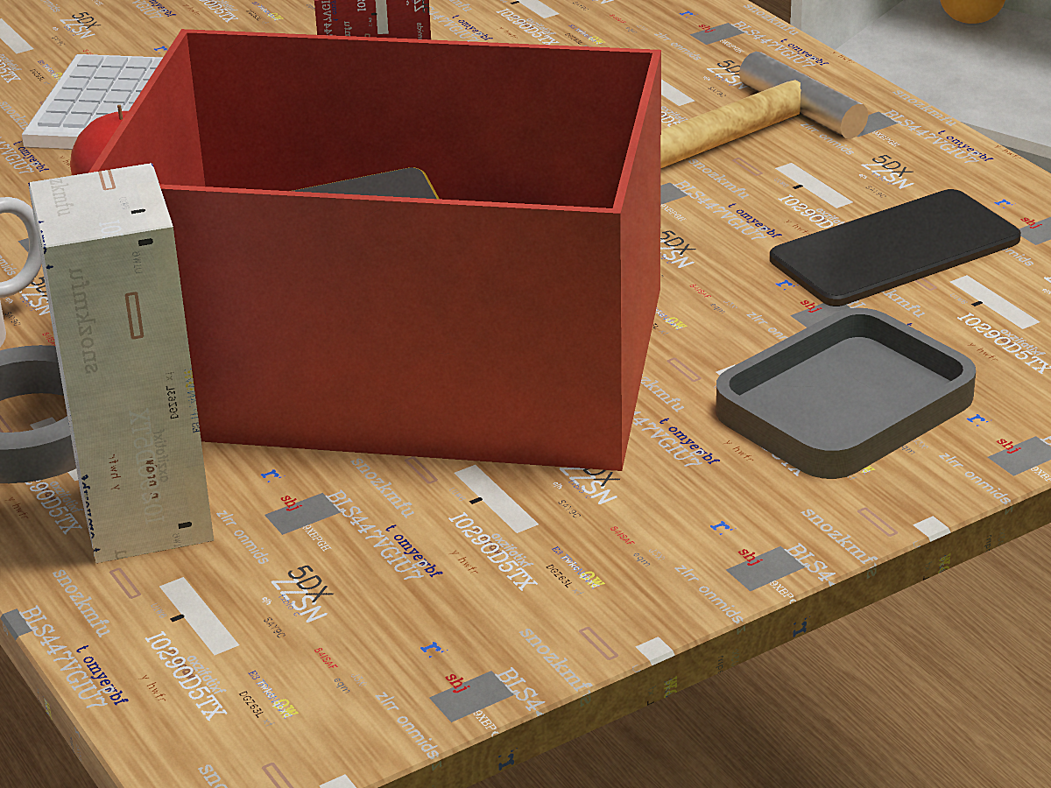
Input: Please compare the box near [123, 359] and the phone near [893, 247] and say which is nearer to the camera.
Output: the box
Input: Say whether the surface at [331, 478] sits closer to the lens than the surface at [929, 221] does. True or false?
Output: true
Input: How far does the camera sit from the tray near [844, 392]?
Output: 1.39 metres
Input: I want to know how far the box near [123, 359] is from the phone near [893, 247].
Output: 0.55 metres
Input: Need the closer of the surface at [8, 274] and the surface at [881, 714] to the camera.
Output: the surface at [8, 274]
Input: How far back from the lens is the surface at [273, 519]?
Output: 1.31 metres
